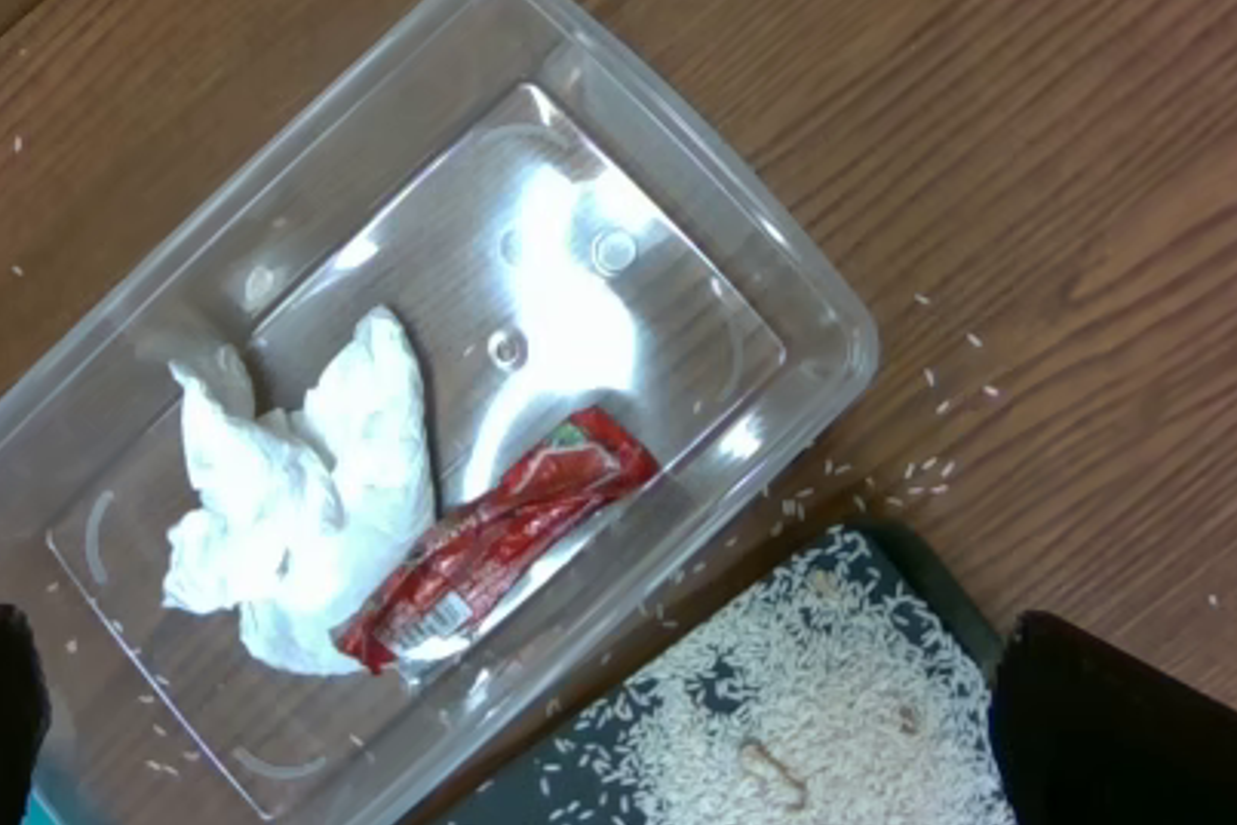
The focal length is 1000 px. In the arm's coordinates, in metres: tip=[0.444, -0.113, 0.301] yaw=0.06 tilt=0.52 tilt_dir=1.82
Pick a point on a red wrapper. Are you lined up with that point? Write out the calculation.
Red wrapper: pixel (587, 467)
Going straight down, the gripper lands at: (599, 449)
Offset right in the image ≈ -0.004 m
Offset up in the image ≈ -0.007 m
Image right, in the arm's axes = (cos(yaw), sin(yaw)) = (cos(0.06), sin(0.06)) = (0.998, 0.060)
Image up, in the arm's axes = (-sin(yaw), cos(yaw)) = (-0.060, 0.998)
Move = offset right × image right + offset up × image up = -0.004 × (0.998, 0.060) + (-0.007) × (-0.060, 0.998) = (-0.004, -0.007) m
Goal = tip + move = (0.444, -0.113) + (-0.004, -0.007) = (0.440, -0.120) m
Distance to move = √((-0.004)² + (-0.007)²) = 0.008 m
Lined up (within 0.02 m)? 0.008 < 0.02, so yes
